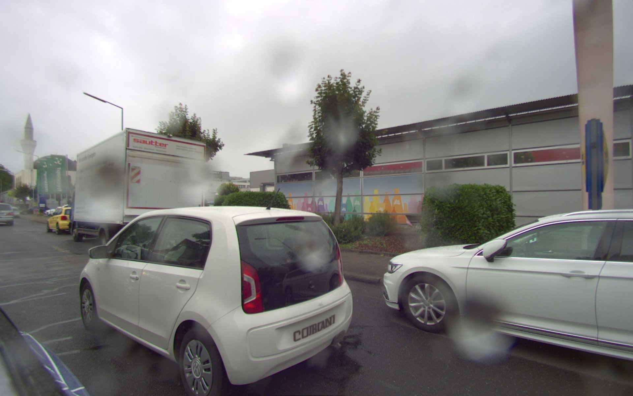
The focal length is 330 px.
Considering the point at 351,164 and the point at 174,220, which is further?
the point at 351,164

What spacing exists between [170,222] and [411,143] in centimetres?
1545

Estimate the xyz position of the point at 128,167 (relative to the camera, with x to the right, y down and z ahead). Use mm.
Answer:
(-5359, -845, 9642)

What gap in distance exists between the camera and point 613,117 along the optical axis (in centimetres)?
813

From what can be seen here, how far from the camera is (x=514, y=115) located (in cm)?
1341

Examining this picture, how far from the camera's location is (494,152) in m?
14.2

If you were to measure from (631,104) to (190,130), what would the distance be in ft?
67.9

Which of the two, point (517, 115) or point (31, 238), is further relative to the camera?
point (31, 238)

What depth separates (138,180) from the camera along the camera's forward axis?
32.2ft

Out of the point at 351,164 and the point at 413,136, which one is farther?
the point at 413,136

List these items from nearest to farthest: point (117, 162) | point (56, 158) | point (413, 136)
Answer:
point (117, 162), point (413, 136), point (56, 158)

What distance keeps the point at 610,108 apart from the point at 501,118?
574 cm

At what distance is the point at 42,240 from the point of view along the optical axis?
15012 mm

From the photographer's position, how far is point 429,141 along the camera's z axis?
16.2 meters

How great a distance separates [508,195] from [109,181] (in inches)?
482

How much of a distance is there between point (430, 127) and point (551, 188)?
551 centimetres

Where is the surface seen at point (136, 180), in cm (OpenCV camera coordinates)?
(-521, -47, 978)

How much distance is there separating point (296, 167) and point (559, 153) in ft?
47.5

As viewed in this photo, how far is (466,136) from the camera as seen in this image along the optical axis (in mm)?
14976

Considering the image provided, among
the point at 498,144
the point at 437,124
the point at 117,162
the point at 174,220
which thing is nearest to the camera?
the point at 174,220

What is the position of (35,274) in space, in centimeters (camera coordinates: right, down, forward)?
(-607, 165, 724)

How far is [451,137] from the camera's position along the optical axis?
1538 cm

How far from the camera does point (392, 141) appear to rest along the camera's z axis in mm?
17504
